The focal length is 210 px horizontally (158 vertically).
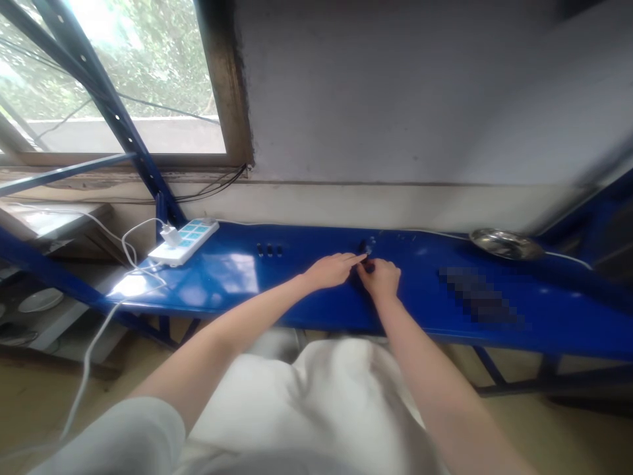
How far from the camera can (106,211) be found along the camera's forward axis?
0.63m

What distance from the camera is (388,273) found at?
1.484ft

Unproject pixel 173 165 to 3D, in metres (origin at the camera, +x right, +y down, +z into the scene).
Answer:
(-0.418, -0.281, 0.547)

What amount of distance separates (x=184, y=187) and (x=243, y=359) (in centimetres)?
62.1

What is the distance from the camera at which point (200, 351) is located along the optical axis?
0.20 meters

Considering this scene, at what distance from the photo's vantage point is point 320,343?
0.37 meters

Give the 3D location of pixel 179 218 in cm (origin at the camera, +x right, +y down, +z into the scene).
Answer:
(-47.1, -8.6, 64.0)

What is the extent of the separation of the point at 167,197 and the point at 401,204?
71.8 cm

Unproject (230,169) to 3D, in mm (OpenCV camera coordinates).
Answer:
(-247, -259, 564)

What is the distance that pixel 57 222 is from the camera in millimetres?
486

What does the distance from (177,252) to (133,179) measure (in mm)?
367

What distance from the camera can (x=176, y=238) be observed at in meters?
0.51

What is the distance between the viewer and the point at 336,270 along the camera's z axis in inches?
15.90

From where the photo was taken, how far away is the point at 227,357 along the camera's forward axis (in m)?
0.23

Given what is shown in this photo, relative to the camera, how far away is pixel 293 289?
34.9 cm
